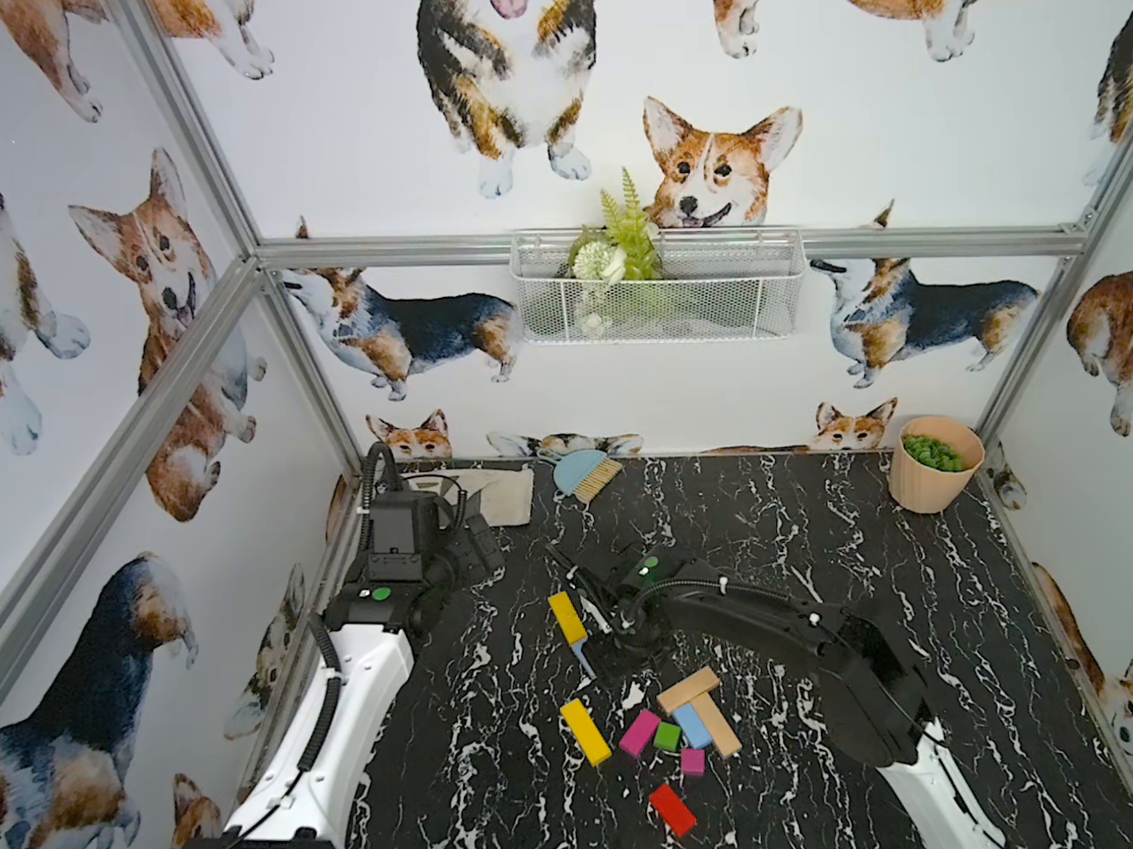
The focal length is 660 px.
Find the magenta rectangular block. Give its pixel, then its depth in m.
(635, 741), 0.886 m
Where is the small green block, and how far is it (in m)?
(668, 735), 0.894 m
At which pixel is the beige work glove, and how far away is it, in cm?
(504, 493), 119.1 cm
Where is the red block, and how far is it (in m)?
(665, 799), 0.845 m
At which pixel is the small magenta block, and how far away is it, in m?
(693, 762), 0.875 m
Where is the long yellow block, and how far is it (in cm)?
(590, 738), 89.4 cm
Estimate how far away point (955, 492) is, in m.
1.11
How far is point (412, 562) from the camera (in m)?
0.62
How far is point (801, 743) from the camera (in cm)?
89.1
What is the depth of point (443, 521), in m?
1.14
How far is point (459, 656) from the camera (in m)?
0.98
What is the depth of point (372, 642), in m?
0.54
